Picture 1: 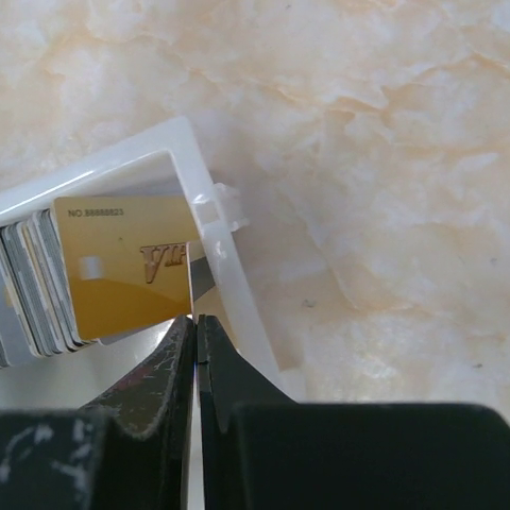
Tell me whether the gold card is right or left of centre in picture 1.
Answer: left
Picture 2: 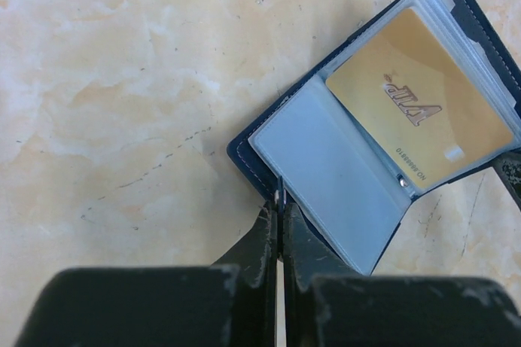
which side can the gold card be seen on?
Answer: right
